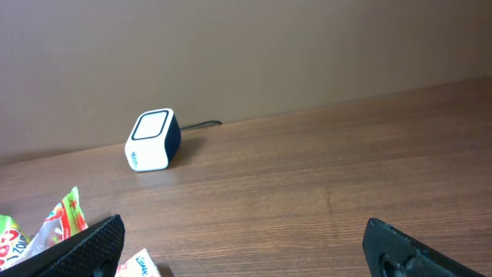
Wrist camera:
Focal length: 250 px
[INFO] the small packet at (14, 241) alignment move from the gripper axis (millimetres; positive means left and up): [303, -189]
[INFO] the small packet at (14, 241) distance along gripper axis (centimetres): 17
